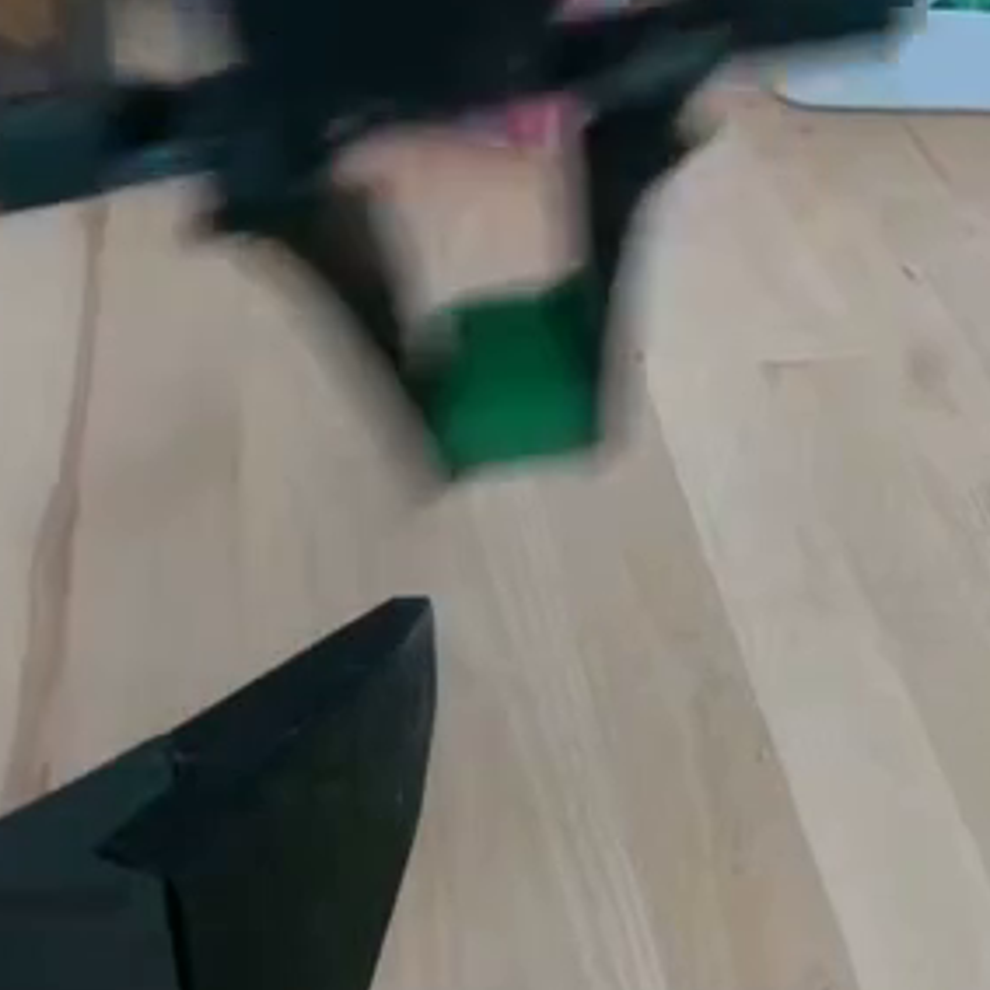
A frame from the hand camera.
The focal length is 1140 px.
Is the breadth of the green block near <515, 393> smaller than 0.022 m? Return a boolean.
false
